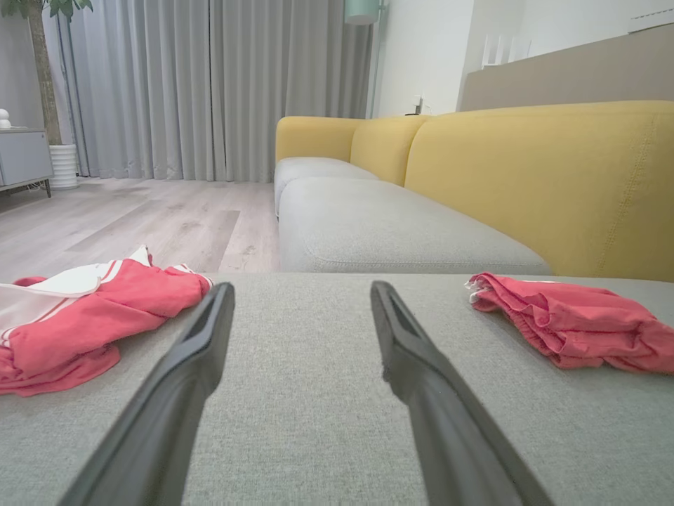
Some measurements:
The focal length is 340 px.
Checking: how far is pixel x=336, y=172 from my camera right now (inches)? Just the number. 73.3
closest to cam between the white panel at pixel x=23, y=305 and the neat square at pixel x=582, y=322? white panel
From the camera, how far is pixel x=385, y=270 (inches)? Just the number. 27.6
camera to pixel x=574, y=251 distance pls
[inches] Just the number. 31.3
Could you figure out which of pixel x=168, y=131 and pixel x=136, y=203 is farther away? pixel x=168, y=131
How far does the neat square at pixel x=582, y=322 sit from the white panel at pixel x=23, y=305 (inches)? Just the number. 18.9
